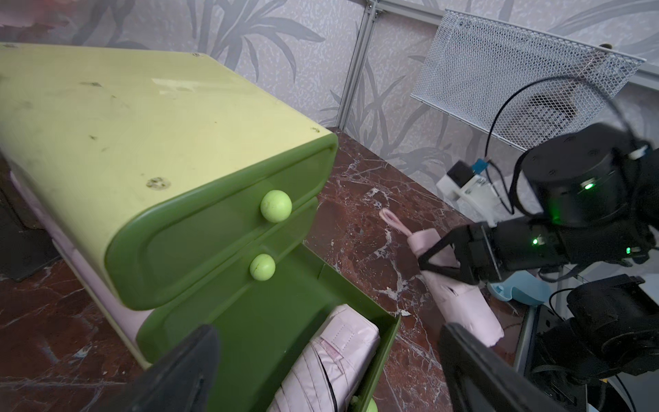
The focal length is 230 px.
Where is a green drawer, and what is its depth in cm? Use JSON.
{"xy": [186, 235], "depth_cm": 12.5}
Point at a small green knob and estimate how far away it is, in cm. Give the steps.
Pixel: (275, 203)
Endpoints: (264, 217), (287, 195)
Apparent size = √((287 − 264)² + (217 − 195)²) = 32 px
Actual size ≈ 2.3 cm
Distance from the camera = focal length × actual size ÷ apparent size = 230 × 2.3 ÷ 32 = 16.5 cm
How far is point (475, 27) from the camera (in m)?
0.543
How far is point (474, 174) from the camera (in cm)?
30.1
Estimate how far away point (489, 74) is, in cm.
56.2
